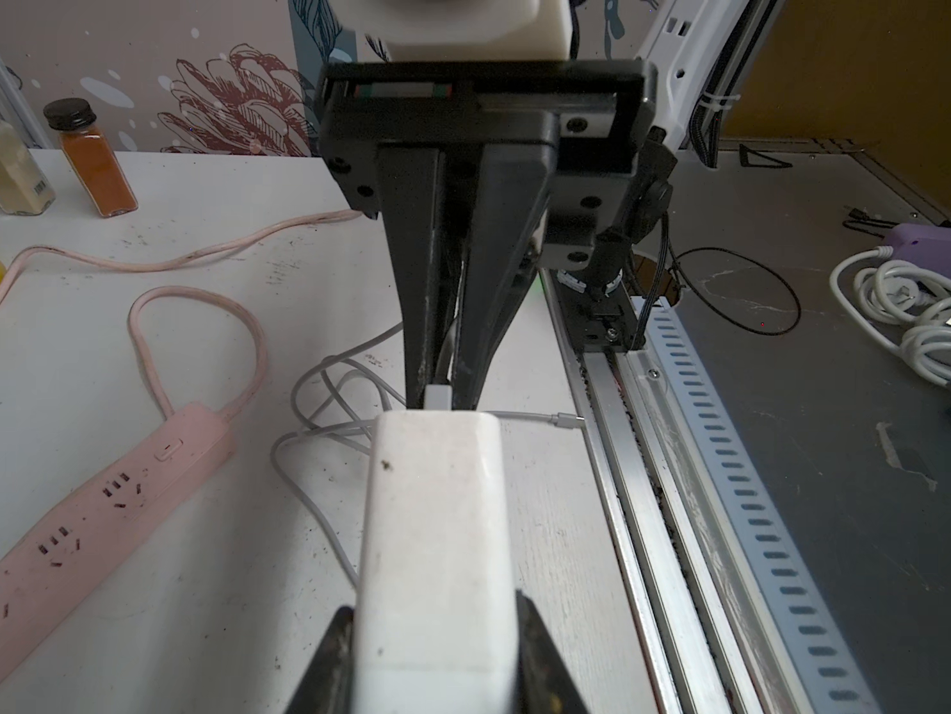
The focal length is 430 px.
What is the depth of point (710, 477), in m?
0.341
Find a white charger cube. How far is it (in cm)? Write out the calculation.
Pixel: (436, 636)
Opposite edges: (361, 565), (512, 572)
Size in pixels = sqrt((512 - 361)^2 + (572 - 565)^2) = 151 px
Physical size ≈ 2.8 cm
Depth = focal length * physical size / size in pixels = 430 * 2.8 / 151 = 8.0 cm
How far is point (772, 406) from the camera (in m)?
0.384
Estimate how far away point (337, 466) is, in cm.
33.6
